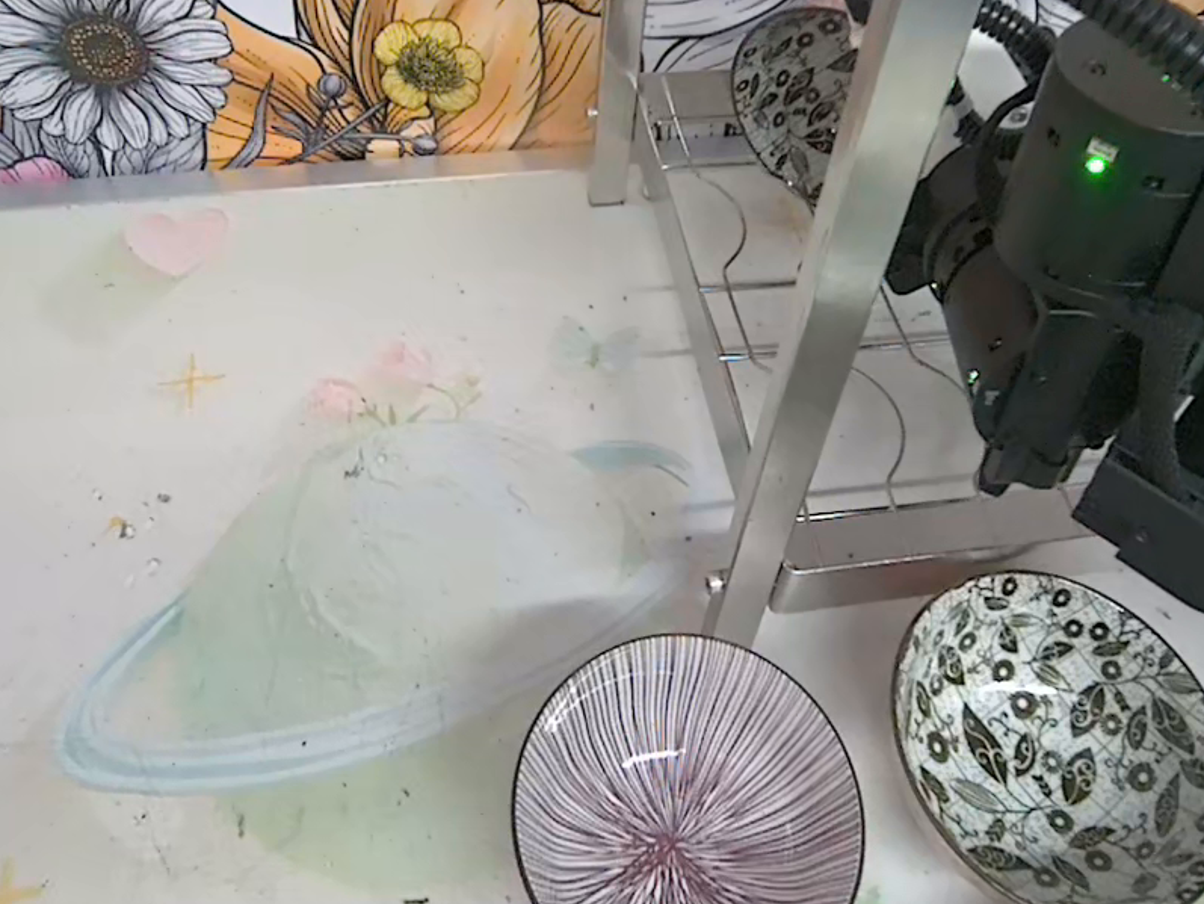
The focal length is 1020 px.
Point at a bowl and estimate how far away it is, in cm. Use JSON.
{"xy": [1058, 727], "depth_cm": 39.7}
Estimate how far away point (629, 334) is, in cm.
52.1
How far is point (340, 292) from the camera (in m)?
0.525
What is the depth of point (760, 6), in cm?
58.2
